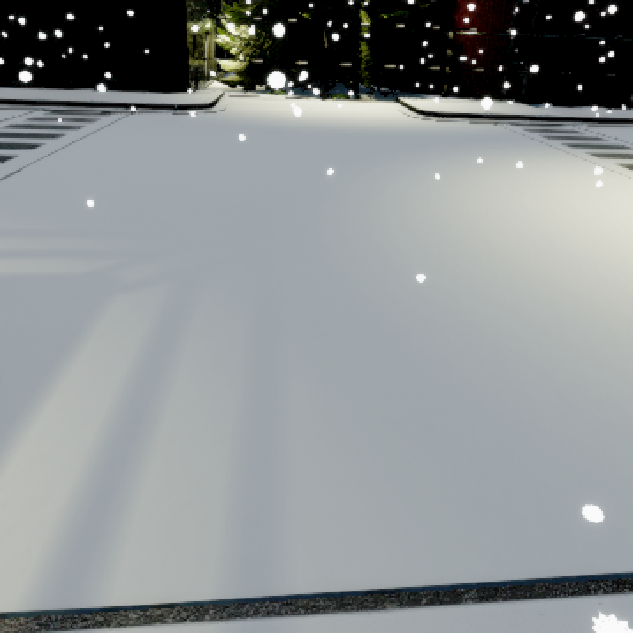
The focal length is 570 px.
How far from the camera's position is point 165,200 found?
878 cm

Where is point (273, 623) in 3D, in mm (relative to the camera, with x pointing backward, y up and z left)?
(-2764, -1351, 184)

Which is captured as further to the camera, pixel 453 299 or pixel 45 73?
pixel 45 73

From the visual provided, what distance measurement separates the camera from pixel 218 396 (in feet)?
13.9

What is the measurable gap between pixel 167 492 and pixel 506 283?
426cm

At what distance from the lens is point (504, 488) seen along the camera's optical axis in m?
3.44

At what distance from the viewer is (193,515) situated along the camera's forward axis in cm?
326

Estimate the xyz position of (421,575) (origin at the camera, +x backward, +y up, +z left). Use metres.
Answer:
(-2.94, -1.24, -0.52)

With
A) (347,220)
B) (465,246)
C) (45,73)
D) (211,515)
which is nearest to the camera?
(211,515)

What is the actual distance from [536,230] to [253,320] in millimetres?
4768

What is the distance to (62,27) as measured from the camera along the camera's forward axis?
66.7ft

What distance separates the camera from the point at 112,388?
427cm

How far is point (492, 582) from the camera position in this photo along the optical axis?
3.14 metres

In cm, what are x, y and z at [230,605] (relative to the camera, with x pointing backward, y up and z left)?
(-284, -131, 39)

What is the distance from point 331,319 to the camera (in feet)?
17.4

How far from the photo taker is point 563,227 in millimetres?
8115

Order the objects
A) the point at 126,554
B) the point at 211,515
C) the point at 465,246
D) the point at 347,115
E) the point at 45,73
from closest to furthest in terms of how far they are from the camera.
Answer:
the point at 126,554
the point at 211,515
the point at 465,246
the point at 347,115
the point at 45,73

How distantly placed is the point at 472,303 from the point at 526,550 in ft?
9.85

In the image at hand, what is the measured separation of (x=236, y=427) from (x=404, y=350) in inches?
64.2

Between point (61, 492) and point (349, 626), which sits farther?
point (61, 492)

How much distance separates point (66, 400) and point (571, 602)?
3319 mm

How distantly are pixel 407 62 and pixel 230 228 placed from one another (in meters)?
21.0

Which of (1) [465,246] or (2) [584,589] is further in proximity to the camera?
(1) [465,246]
